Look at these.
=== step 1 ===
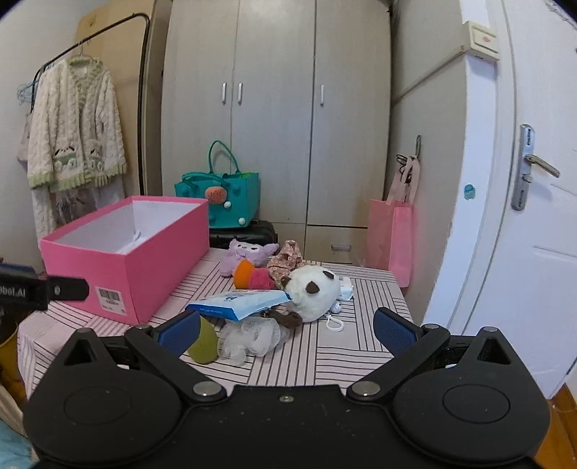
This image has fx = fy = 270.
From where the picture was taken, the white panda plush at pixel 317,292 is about three hundred forty-six millimetres away.
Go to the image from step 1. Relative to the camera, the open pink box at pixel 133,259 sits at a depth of two hundred ninety-two millimetres.
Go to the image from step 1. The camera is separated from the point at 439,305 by six hundred thirty-two millimetres.
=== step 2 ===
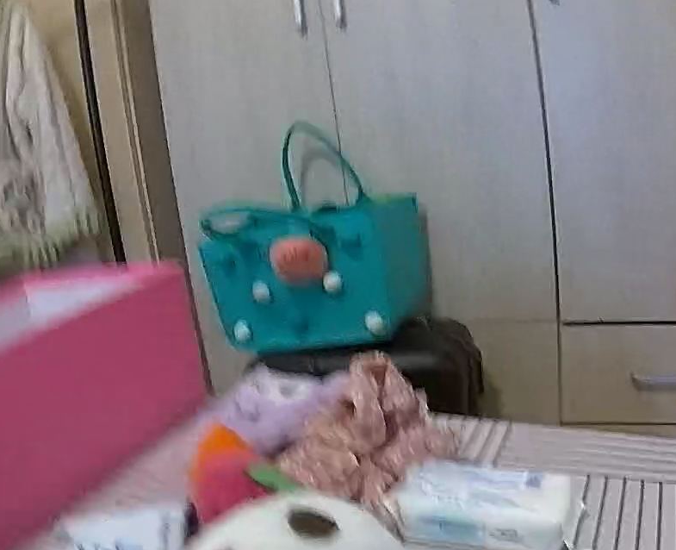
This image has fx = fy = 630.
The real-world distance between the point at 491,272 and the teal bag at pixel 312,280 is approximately three hundred fourteen millimetres.
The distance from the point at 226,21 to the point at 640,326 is nine hundred five millimetres.
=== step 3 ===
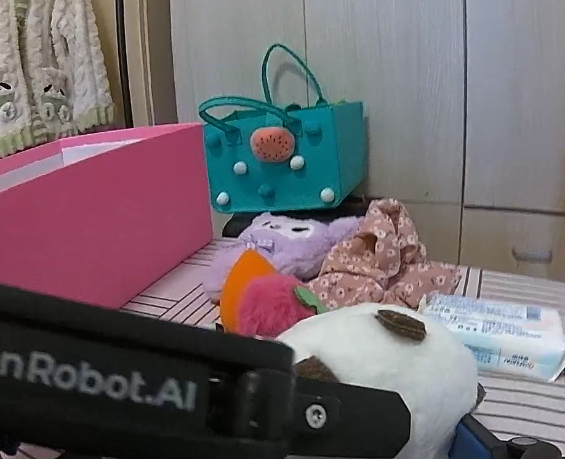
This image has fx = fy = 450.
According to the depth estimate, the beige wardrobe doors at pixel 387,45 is nine hundred thirty-three millimetres from the camera.
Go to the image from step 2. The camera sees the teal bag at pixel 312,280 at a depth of nine hundred forty-nine millimetres.
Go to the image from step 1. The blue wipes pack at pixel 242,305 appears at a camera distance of two hundred eighty-six millimetres.
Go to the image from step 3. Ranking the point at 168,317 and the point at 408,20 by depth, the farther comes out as the point at 408,20.
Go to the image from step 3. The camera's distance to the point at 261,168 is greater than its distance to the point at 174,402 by eight hundred fifty millimetres.
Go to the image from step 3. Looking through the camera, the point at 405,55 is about nine hundred twenty-five millimetres away.
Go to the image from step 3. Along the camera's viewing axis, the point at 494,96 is eight hundred eighty-six millimetres out.
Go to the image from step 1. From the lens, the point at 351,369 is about two hundred eighty-six millimetres away.
